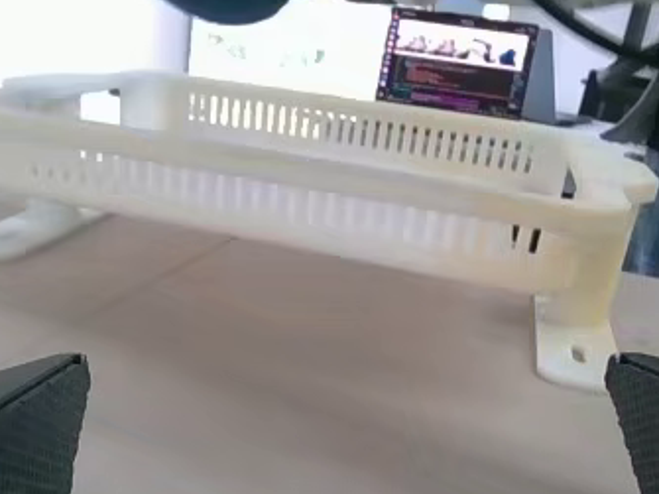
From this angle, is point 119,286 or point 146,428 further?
point 119,286

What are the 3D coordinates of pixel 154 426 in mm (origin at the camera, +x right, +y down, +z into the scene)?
(-74, 75, 317)

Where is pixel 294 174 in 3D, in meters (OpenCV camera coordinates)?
(-0.017, -0.033, 0.359)

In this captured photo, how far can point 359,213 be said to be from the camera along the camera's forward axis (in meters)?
0.36

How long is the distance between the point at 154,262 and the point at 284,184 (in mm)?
177

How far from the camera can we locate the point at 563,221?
33.8 centimetres

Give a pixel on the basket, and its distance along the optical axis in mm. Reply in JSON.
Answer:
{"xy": [319, 172], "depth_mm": 354}

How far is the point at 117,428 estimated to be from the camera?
31.2cm

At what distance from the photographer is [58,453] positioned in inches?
3.40

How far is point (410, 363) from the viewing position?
16.12 inches

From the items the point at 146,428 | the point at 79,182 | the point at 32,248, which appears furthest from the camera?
the point at 32,248

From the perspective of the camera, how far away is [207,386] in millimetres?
359

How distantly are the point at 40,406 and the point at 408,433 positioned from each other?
275 millimetres

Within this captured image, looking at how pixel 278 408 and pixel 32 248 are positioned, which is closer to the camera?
pixel 278 408

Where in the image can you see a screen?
[459,60]

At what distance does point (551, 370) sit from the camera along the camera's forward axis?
0.41 metres

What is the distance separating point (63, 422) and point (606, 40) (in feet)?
0.90

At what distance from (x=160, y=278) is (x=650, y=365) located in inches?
16.26

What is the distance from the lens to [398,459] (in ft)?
1.04
